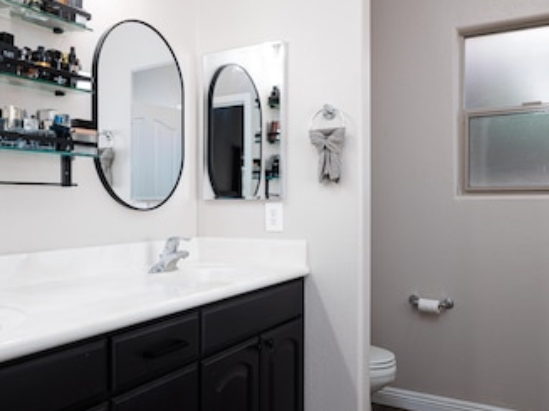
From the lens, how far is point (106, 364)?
113 centimetres

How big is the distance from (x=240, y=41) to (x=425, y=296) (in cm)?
174

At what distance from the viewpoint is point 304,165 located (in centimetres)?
212

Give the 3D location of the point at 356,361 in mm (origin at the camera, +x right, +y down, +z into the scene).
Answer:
(317, 614, 2024)

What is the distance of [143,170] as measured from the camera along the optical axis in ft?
6.64

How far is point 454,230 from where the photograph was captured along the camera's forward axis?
9.45 feet

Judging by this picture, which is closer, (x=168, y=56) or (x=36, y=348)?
(x=36, y=348)

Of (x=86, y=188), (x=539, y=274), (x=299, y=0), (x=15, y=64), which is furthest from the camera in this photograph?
(x=539, y=274)

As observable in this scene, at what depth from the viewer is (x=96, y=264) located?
1.78m

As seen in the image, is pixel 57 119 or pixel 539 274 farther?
pixel 539 274

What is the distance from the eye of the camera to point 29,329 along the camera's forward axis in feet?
3.26

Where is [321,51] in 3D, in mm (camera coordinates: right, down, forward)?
(186, -629, 2075)

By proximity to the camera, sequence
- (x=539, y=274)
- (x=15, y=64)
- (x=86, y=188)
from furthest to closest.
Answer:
1. (x=539, y=274)
2. (x=86, y=188)
3. (x=15, y=64)

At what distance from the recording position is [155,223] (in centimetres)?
211

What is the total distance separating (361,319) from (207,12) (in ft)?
5.04

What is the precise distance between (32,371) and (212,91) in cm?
161

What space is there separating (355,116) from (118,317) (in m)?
1.26

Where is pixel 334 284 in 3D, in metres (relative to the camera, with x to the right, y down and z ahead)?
(0.24, 0.32, 2.06)

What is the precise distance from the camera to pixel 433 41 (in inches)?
115

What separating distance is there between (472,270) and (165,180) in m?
1.75

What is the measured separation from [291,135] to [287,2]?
562 millimetres

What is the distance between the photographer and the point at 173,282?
1700mm

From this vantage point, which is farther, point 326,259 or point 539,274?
point 539,274
